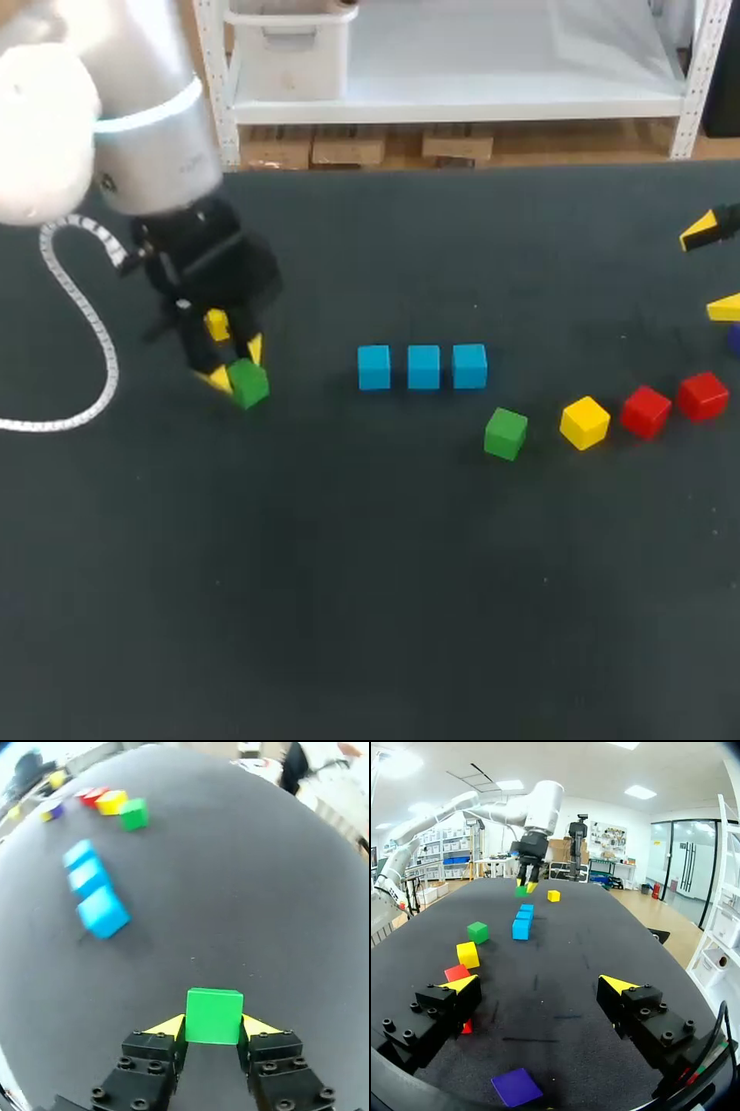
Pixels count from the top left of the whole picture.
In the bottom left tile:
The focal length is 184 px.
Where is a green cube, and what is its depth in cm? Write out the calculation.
Position in the image: (214, 1015)
Edges: (185, 1015), (242, 1018)
Apparent size = √((242 − 185)² + (1018 − 1015)²) = 57 px
Real size ≈ 3.2 cm
Depth = focal length × real size / apparent size = 184 × 3.2 / 57 = 10.3 cm
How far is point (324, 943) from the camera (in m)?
0.16
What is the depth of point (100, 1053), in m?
0.13
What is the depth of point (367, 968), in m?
0.15
